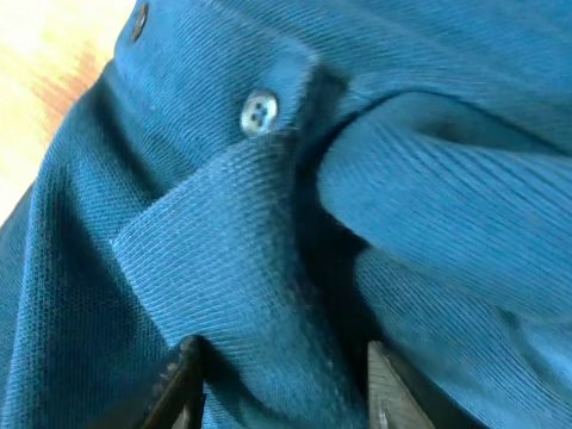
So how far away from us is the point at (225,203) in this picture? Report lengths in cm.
9.1 cm.
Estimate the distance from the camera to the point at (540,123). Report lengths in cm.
10.0 cm.
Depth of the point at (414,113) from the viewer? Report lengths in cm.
9.5 cm.
